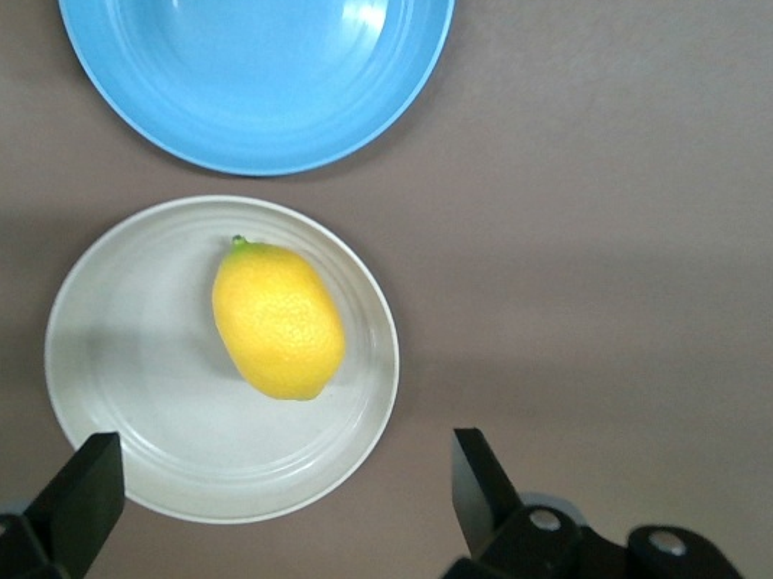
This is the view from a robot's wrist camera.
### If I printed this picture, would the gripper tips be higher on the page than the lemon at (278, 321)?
no

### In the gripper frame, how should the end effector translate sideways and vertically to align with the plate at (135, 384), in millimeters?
left 101 and down 49

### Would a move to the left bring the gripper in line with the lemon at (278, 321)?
yes

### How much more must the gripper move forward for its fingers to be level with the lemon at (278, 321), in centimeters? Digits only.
10.8

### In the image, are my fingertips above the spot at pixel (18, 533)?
yes

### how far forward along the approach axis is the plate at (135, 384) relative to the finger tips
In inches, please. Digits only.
6.5

